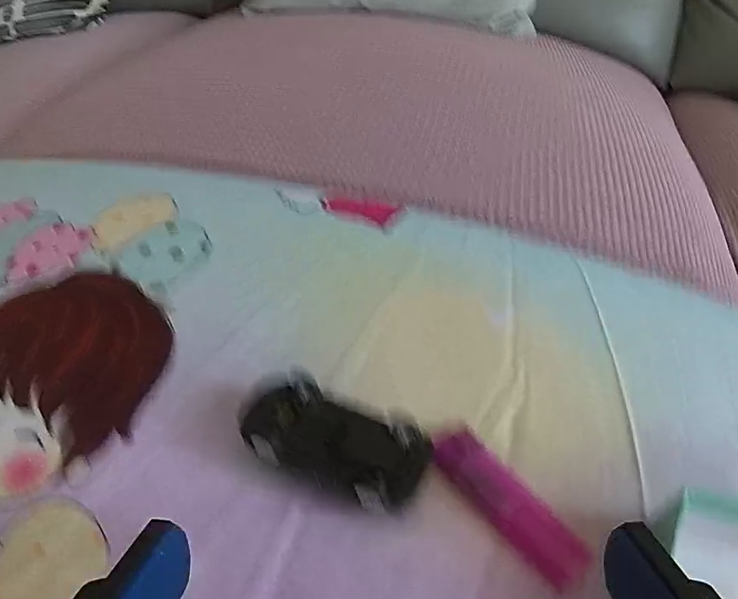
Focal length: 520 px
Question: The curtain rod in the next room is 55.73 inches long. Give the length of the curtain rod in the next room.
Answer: 55.73 inches

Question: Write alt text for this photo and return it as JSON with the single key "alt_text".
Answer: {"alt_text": "A black toy car and a magenta bar on a pastel cloth printed with a cartoon character, with a pink ribbed sofa cover behind."}

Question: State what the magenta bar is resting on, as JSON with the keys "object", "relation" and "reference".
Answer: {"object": "magenta bar", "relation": "on", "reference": "pastel printed cloth"}

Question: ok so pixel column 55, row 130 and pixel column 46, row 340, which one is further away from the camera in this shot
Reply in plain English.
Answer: Pixel column 55, row 130 is the more distant one.

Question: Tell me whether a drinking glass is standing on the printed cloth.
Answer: No, there isn't one.

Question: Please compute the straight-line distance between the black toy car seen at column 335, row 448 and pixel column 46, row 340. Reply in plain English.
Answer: Estimated: 0.174 m.

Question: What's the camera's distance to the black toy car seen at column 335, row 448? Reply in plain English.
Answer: Its depth is about 0.182 m.

